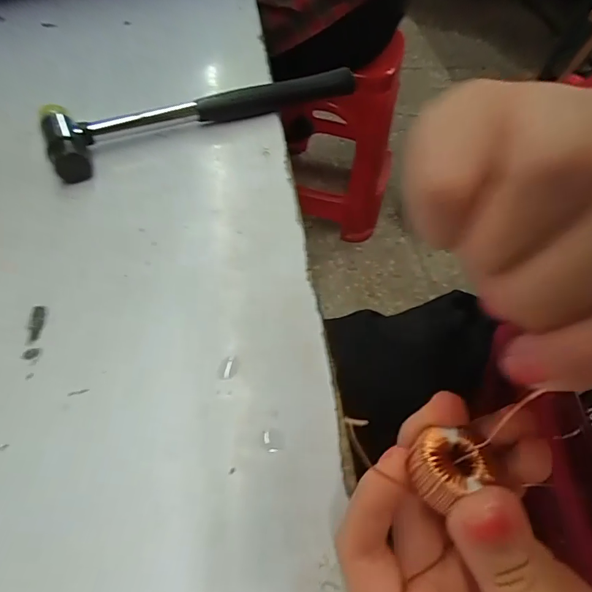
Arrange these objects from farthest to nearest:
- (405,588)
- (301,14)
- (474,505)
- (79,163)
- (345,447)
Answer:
(301,14), (79,163), (345,447), (405,588), (474,505)

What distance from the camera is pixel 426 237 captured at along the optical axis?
1248mm

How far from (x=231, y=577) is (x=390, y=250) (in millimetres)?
1117

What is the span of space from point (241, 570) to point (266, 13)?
88.7 centimetres

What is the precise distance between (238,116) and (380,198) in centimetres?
87.5

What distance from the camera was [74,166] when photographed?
26.4 centimetres

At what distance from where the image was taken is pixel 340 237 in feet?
3.948

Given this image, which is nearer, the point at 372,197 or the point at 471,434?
the point at 471,434

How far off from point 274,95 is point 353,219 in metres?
0.851

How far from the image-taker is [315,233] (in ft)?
3.973

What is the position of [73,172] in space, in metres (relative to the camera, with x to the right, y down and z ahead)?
(-0.145, -0.080, 0.266)

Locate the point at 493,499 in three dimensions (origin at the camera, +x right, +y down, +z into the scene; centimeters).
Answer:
(5.3, 5.5, 11.0)

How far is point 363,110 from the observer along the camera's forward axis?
3.042 feet

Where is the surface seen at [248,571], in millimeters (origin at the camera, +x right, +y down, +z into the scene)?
(-19, 107, 159)

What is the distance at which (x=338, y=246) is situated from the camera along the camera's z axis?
1.192 meters

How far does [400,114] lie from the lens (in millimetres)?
1527

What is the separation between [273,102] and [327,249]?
2.855 ft

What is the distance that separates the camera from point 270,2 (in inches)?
30.13

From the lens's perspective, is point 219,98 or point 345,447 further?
point 219,98

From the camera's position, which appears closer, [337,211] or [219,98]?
[219,98]

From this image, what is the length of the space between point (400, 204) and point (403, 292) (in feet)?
1.151

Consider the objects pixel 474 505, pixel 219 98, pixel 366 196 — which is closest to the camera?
pixel 474 505

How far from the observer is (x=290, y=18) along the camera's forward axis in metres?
0.775
